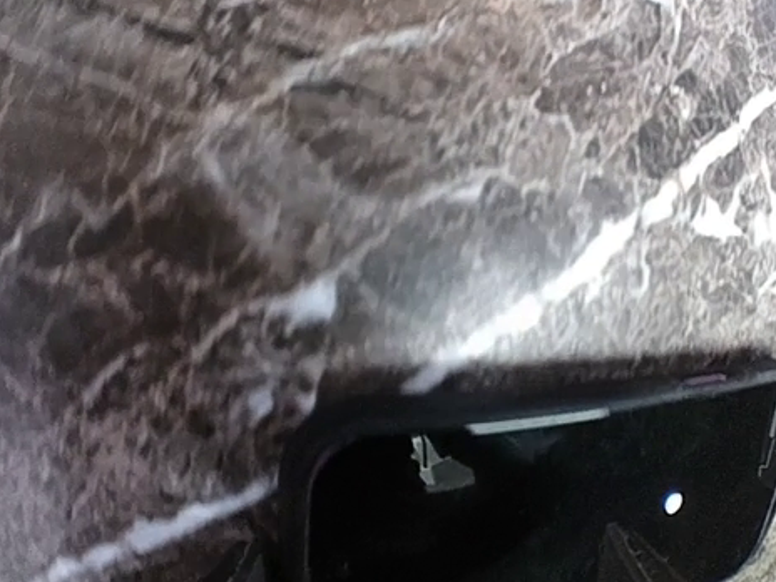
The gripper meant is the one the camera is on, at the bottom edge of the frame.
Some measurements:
Operator: Shift the hand to face the black phone case at (x=365, y=417): how much over and up or down, in centimetres? Reply in plain English.
Robot: 1.2 centimeters to the left and 2.6 centimeters up, roughly.
Operator: what's the forward distance to the black phone case at (x=365, y=417) from the fingertips along the gripper's axis
I need it in centimetres. Reply in plain English.
Robot: The black phone case at (x=365, y=417) is 1.2 centimeters ahead.
